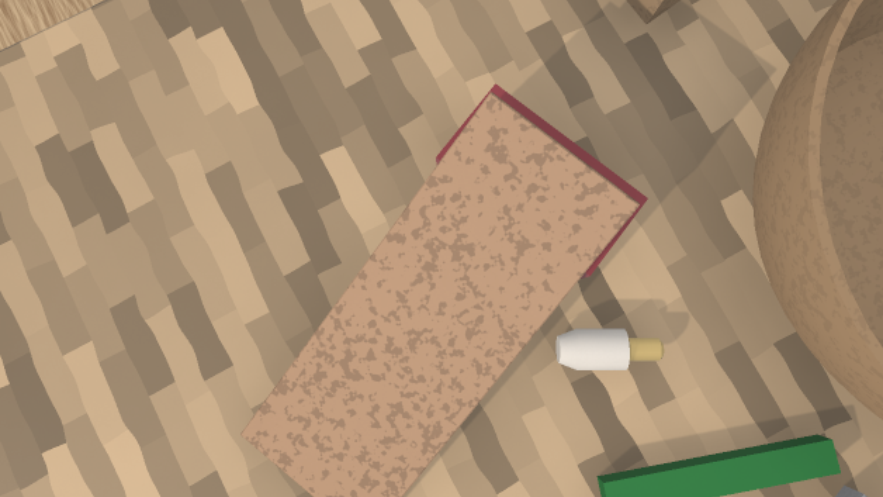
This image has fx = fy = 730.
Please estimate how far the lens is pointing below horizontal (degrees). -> 85 degrees
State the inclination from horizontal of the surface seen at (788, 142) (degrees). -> 87 degrees
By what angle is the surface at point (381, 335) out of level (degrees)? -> 19 degrees
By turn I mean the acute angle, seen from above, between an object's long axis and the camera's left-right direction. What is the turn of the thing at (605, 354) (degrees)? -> 0 degrees
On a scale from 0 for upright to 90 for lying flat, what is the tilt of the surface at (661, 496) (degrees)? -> 90 degrees
